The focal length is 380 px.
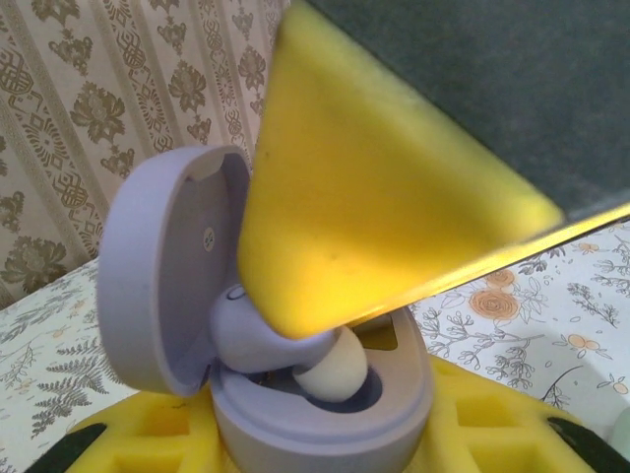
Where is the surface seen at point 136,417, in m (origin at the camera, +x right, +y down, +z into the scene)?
(-0.030, 0.030, 0.063)

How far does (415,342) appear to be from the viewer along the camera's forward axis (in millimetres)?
74

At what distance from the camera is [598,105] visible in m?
0.03

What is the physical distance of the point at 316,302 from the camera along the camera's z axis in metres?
0.05

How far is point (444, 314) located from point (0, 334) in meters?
0.43

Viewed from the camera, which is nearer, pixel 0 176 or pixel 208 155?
pixel 208 155

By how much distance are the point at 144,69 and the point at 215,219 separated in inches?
20.44

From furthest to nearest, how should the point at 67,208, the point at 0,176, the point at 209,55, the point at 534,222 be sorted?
the point at 209,55 > the point at 67,208 > the point at 0,176 > the point at 534,222

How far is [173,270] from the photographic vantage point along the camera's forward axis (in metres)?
0.07

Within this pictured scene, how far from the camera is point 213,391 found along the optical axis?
61 mm

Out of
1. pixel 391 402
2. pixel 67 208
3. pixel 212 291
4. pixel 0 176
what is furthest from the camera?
pixel 67 208

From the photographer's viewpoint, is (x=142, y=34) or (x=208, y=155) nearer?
(x=208, y=155)

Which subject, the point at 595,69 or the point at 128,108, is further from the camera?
the point at 128,108

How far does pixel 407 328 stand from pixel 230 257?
45mm

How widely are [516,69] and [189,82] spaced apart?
0.61 meters

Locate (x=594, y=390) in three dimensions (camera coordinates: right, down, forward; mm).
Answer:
(184, 102, 253)

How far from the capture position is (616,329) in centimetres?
29.3

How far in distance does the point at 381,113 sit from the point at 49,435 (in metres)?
0.35

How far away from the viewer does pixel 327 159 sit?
0.04 m

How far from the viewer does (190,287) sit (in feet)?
0.24

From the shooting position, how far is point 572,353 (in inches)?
11.00

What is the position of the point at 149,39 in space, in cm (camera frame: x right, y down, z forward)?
(-22.5, -26.2, 50.5)

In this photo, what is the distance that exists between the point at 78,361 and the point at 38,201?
0.21 meters
